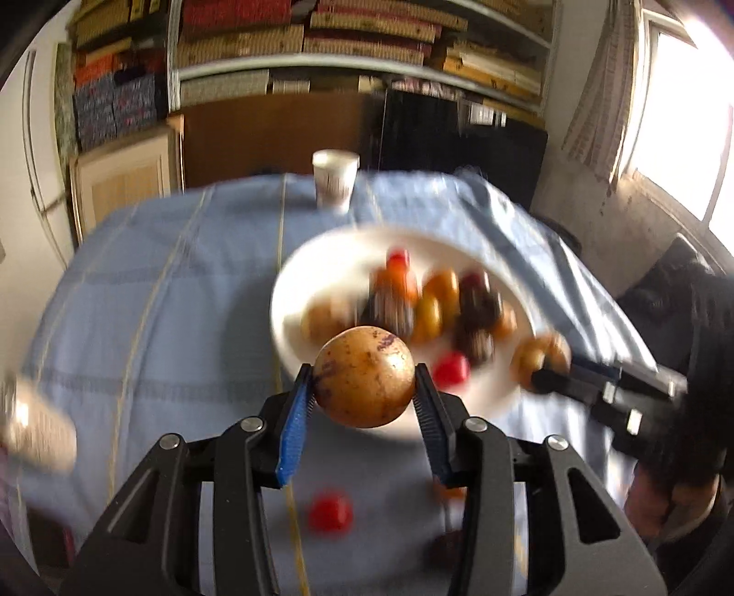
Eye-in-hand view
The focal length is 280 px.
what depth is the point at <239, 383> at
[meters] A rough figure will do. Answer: Depth: 0.21 m.
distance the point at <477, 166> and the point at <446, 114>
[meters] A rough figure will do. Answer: Approximately 0.32 m.
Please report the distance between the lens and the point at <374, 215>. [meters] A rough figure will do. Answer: Estimated at 0.44 m.
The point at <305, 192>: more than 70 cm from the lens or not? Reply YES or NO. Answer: NO
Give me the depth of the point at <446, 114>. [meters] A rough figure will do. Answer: 1.01 m, roughly.
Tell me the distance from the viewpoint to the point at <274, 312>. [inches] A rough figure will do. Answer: Maybe 9 in.
